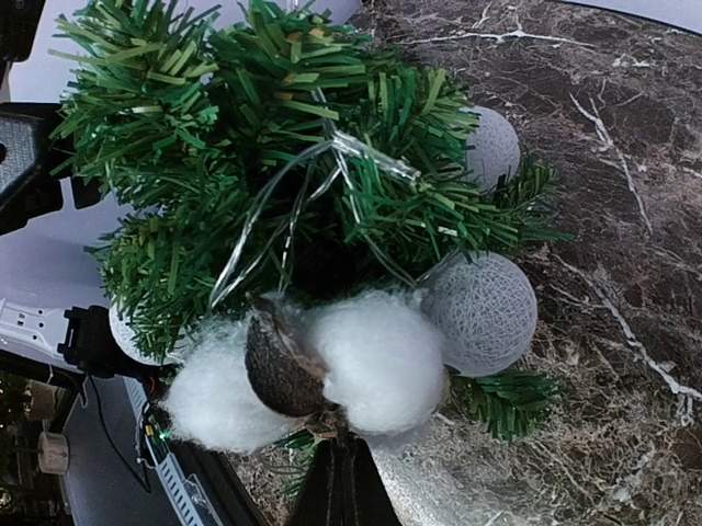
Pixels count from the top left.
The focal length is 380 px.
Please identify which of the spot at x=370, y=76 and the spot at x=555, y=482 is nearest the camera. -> the spot at x=370, y=76
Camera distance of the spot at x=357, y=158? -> 9.9 centimetres
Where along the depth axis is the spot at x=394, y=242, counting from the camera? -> 12.1 centimetres
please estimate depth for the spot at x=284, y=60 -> 8.3 centimetres
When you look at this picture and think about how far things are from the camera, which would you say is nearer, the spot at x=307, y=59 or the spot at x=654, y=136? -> the spot at x=307, y=59
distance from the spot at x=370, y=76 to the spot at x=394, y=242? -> 5.3 centimetres
